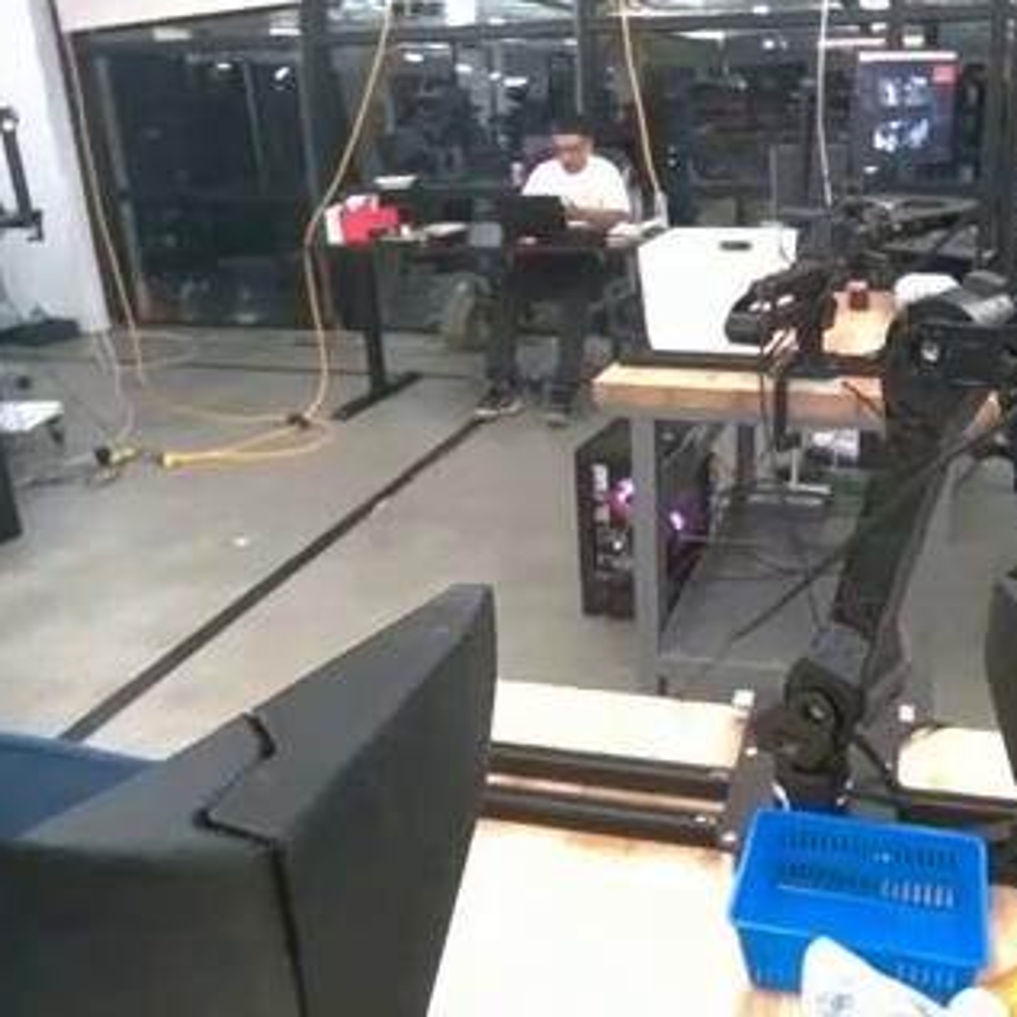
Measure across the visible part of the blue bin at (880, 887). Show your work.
Physical span ≈ 15.7 cm
Edges: (737, 897), (990, 912)
Span in pixels = √((990 − 737)² + (912 − 897)²) = 253 px
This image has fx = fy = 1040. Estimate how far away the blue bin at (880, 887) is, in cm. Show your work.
Distance = focal length × physical span ÷ span in pixels = 1040 × 15.7 ÷ 253 = 64.5 cm
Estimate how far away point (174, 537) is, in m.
3.43
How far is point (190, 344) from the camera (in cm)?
541.8
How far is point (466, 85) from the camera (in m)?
4.73
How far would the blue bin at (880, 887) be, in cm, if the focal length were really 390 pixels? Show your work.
Distance = focal length × physical span ÷ span in pixels = 390 × 15.7 ÷ 253 = 24.2 cm
